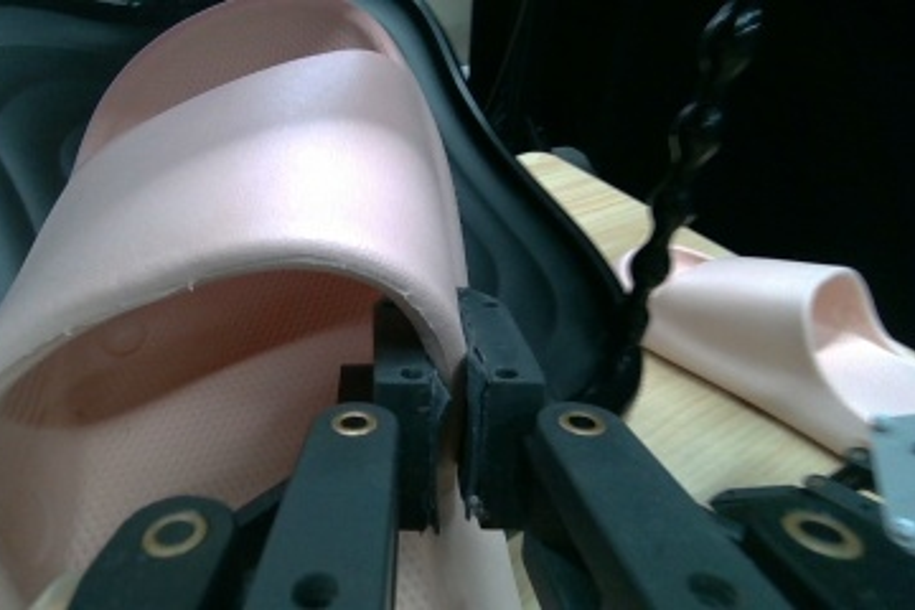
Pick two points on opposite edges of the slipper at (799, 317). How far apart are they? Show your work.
True span: about 9.1 cm
Endpoints: (753, 403), (827, 267)
Span in the image = sqrt((827 - 753)^2 + (403 - 267)^2) = 155 px
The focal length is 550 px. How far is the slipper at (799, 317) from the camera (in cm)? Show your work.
Depth = focal length * true span / span in the image = 550 * 9.1 / 155 = 32.3 cm
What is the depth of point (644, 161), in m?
1.810
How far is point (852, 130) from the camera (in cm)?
110.1
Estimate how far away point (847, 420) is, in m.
0.304
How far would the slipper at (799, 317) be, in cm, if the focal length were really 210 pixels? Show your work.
Depth = focal length * true span / span in the image = 210 * 9.1 / 155 = 12.3 cm
